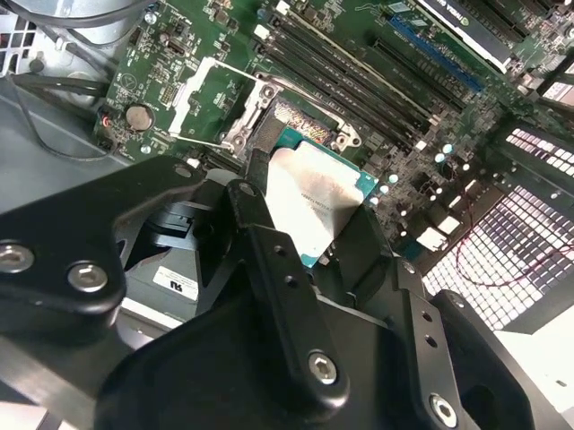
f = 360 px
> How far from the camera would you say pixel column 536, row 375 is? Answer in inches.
18.3
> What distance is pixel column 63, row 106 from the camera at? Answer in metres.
0.300
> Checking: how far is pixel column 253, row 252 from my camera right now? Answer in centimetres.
8.4
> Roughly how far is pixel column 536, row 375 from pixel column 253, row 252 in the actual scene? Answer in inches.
21.7
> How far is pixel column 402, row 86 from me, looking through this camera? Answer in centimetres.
27.8
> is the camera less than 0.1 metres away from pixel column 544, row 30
No.
